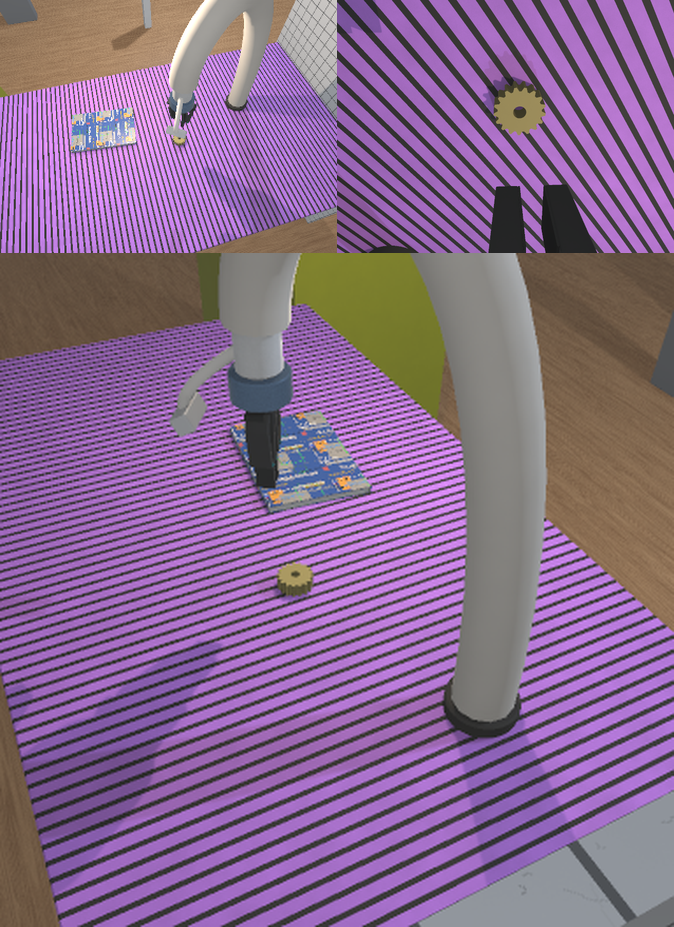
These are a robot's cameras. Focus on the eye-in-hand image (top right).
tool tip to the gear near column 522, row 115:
162 mm
